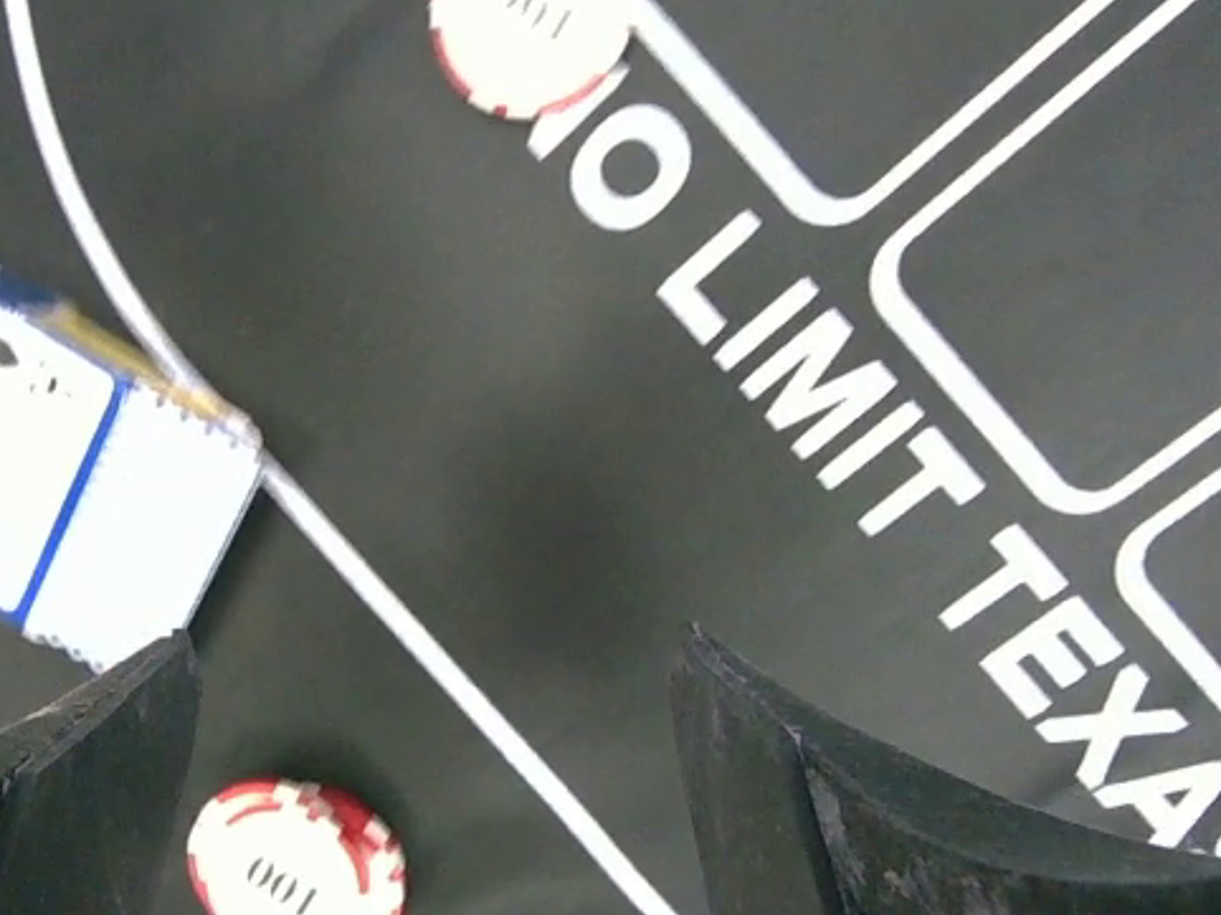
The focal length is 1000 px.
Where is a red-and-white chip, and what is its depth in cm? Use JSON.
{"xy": [295, 863], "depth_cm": 23.3}
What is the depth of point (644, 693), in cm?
22.8
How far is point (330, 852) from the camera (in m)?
0.230
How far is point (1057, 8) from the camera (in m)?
0.188
